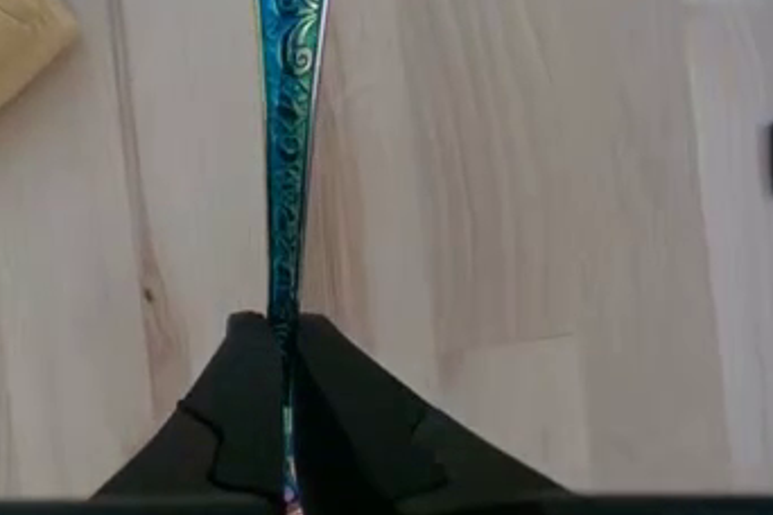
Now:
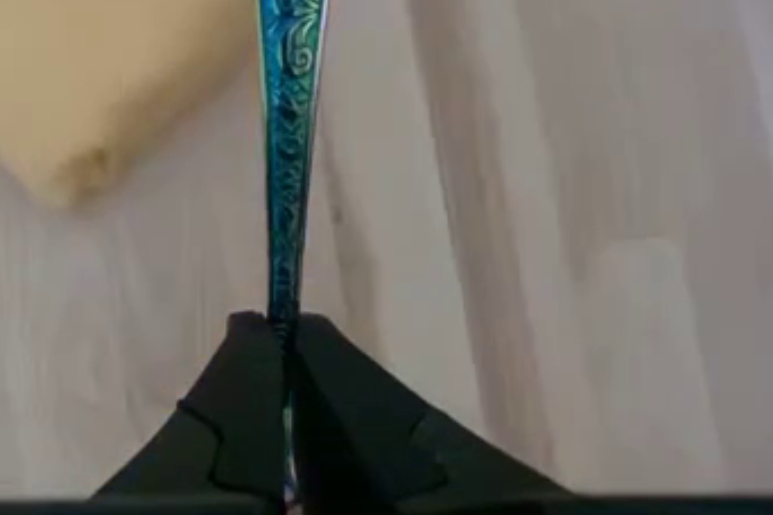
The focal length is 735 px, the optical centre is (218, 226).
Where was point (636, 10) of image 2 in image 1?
[553, 47]
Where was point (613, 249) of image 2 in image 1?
[493, 353]
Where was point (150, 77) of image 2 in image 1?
out of view
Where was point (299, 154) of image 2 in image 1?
on the gripper
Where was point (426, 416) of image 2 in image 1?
on the gripper
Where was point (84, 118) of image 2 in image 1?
out of view
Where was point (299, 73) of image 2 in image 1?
moved
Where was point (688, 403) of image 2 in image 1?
out of view
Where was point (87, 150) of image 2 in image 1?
out of view
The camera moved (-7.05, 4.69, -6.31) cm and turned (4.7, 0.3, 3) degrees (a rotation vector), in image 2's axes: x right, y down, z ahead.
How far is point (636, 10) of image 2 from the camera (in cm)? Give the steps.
Match in image 1: (553, 47)
Lens distortion: small
Corrected for the turn = (553, 47) rotated by (-4.7, -0.3, -3) degrees = (535, 93)
Parallax in x = 535 - 636 = -101 px
Pixels from centre = 535 - 218 = 317 px
Depth = (focal length * move right - pixels from centre * move ahead) / parallax = (735 * (-7.05) - 317 * (-6.31)) / (-101) = (-5181.75 - (-2000.27)) / (-101) = -3181.48 / (-101) = 31.5 cm
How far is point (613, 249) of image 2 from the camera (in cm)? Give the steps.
Match in image 1: (493, 353)
Lens distortion: small
Corrected for the turn = (493, 353) rotated by (-4.7, -0.3, -3) degrees = (501, 401)
Parallax in y = 401 - 249 = 152 px
Pixels from centre = 401 - 226 = 175 px
Depth = (focal length * move down - pixels from centre * move ahead) / parallax = (735 * 4.69 - 175 * (-6.31)) / 152 = (3447.15 - (-1104.25)) / 152 = 4551.4 / 152 = 29.9 cm
